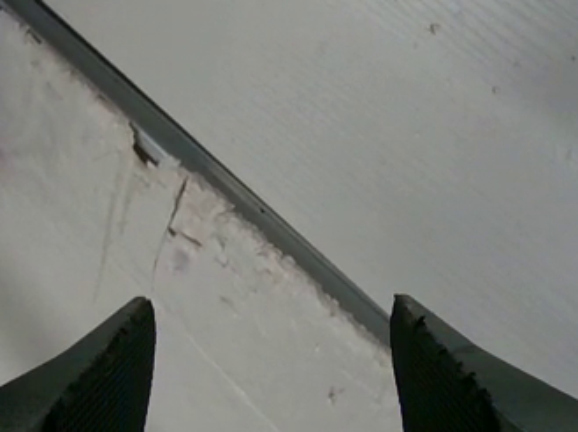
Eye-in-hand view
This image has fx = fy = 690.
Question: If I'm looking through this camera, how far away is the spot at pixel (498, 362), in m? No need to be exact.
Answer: The spot at pixel (498, 362) has a depth from the camera of 0.10 meters.

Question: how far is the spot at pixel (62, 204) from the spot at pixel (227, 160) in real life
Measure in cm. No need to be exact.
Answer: A string stretched from the spot at pixel (227, 160) to the spot at pixel (62, 204) would measure 14 centimeters.

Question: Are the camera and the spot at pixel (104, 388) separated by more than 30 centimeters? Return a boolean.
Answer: false

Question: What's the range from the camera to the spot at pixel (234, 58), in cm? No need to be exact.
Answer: From the viewpoint of this photo, the spot at pixel (234, 58) is 31 centimeters away.

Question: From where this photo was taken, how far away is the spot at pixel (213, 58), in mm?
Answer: The camera is separated from the spot at pixel (213, 58) by 318 millimeters.

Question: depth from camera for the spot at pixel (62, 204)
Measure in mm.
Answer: The spot at pixel (62, 204) has a depth from the camera of 423 millimeters.

